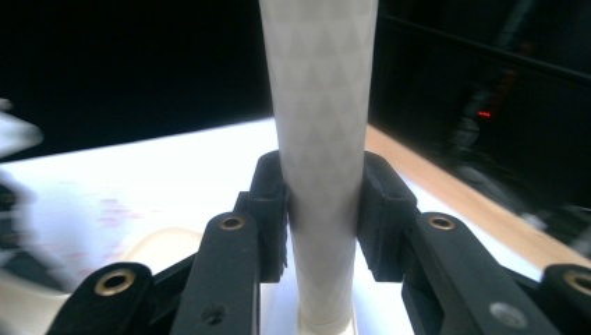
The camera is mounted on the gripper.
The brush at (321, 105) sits 0.069 m from the camera.
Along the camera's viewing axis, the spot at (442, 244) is 0.063 m out.
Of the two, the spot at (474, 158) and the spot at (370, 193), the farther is the spot at (474, 158).
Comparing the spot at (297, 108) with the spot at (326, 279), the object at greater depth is the spot at (326, 279).
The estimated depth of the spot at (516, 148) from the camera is 1.559 m.
